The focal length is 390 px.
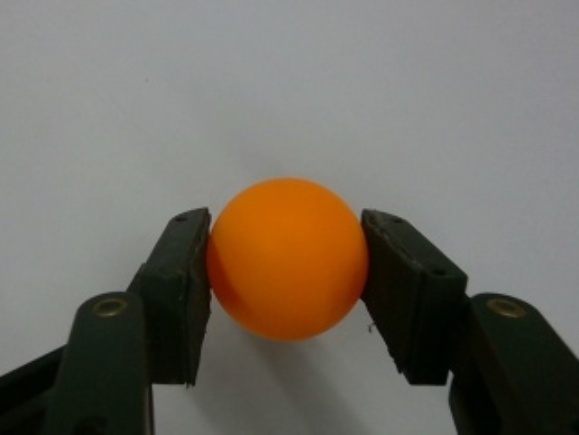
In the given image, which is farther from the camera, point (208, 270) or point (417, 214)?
point (417, 214)

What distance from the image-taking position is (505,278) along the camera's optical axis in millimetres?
157

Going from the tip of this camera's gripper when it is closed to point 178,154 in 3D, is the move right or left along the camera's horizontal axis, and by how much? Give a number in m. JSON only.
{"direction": "left", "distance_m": 0.043}

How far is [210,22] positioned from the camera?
17.8cm

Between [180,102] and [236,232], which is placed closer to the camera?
[236,232]

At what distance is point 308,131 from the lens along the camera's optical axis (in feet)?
0.54

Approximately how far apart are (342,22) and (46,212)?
0.511 feet

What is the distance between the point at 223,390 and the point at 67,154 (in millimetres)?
106

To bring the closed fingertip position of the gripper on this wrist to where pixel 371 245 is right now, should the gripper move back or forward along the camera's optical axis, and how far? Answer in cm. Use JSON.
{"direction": "back", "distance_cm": 2.6}

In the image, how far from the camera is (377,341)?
0.14 m

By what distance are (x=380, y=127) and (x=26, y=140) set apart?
5.70 inches

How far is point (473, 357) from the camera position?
0.07 m

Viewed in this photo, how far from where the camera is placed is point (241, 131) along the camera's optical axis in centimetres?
16.1

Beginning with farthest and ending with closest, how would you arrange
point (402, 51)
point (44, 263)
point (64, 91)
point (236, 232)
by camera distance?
point (402, 51) → point (64, 91) → point (44, 263) → point (236, 232)

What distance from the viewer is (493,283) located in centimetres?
15.5

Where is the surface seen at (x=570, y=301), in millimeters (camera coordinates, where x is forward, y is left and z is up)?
(158, -105, -32)

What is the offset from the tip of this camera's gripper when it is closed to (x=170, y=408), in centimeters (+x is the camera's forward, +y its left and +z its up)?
(1.0, 3.6, -5.5)

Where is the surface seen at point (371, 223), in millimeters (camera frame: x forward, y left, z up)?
(87, -17, -1)

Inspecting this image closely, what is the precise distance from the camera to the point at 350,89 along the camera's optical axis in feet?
0.58

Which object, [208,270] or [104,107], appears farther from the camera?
[104,107]

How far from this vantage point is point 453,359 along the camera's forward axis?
0.07 meters

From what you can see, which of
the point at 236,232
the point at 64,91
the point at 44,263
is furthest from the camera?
the point at 64,91

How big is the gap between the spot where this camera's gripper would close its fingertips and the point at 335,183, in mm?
54

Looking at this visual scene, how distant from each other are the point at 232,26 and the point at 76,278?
12.9 centimetres

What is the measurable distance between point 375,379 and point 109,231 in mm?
107

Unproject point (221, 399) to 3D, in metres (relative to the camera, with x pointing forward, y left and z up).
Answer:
(0.126, 0.022, -0.059)

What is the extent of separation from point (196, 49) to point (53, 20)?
2.60 inches
